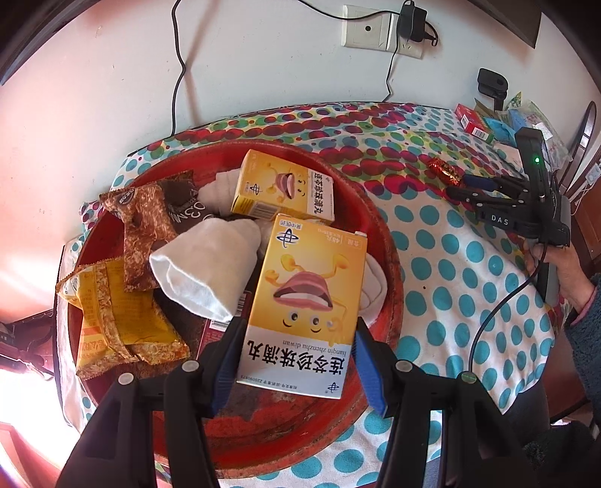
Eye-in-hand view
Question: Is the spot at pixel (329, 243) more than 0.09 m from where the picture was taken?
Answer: yes

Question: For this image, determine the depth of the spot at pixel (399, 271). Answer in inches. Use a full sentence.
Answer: From where the picture was taken, the spot at pixel (399, 271) is about 6.5 in away.

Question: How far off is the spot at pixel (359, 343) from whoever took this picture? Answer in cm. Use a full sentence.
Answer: Seen from the camera, the spot at pixel (359, 343) lies at a depth of 9.8 cm.

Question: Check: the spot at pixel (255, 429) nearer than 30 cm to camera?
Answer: yes

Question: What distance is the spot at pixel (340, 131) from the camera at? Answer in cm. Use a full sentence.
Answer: Measured from the camera, the spot at pixel (340, 131) is 30.4 cm away.

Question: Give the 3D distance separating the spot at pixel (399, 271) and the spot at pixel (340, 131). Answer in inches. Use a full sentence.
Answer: The 3D distance between the spot at pixel (399, 271) and the spot at pixel (340, 131) comes to 9.6 in.

